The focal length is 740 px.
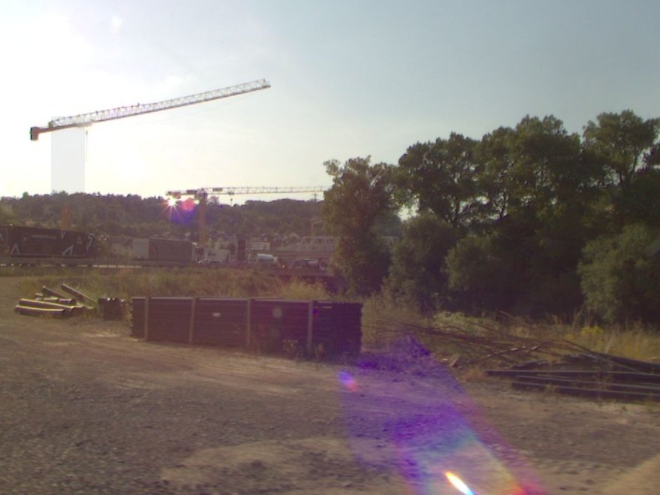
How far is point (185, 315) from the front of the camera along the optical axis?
1677 centimetres

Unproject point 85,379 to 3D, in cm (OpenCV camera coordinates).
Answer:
(-380, 199, 1117)

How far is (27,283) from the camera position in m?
51.9

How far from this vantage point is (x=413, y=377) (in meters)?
12.4

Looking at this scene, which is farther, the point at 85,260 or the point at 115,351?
the point at 85,260

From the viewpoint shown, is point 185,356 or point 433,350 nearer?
point 185,356

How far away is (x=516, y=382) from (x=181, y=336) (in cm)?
796

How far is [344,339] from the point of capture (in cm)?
1473

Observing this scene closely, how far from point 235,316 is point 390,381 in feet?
16.4

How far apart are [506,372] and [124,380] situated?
6.09 m

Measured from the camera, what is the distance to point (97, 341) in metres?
17.0

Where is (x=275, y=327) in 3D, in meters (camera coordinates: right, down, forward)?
(-1.12, 1.59, 15.12)

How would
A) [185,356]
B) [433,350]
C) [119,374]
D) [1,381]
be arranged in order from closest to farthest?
[1,381] < [119,374] < [185,356] < [433,350]

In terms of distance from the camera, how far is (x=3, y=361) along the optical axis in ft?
41.3

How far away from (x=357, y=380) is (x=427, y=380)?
3.72 ft

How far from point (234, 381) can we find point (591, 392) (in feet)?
17.2

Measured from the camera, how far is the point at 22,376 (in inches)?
438

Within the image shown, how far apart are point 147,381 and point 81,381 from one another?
99cm

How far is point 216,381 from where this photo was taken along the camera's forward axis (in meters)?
11.5

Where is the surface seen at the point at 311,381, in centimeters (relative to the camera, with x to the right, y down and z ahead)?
(-30, 204, 1172)

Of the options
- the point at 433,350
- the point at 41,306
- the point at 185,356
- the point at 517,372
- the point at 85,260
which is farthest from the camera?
the point at 85,260

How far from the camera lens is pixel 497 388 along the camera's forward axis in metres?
11.6

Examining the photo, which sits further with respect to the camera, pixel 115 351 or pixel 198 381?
pixel 115 351
